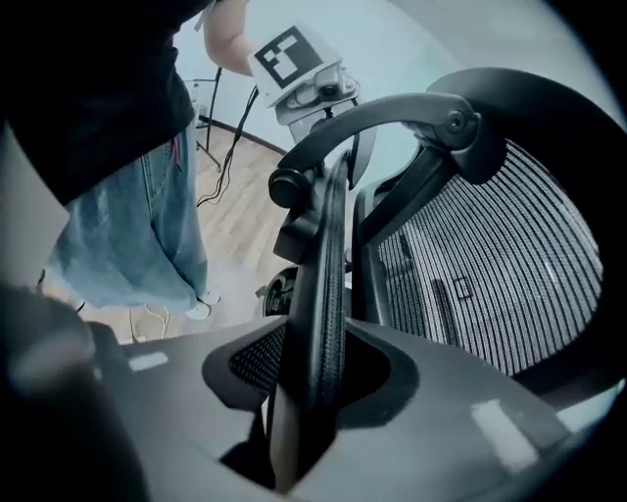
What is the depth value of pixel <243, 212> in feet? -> Approx. 4.0 ft.
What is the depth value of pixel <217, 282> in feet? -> Approx. 2.8 ft.
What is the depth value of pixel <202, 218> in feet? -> Approx. 3.3 ft.
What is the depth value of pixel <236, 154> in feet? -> Approx. 5.0 ft.
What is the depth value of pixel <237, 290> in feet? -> Approx. 2.9 ft.
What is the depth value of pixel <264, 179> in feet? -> Approx. 5.0 ft.
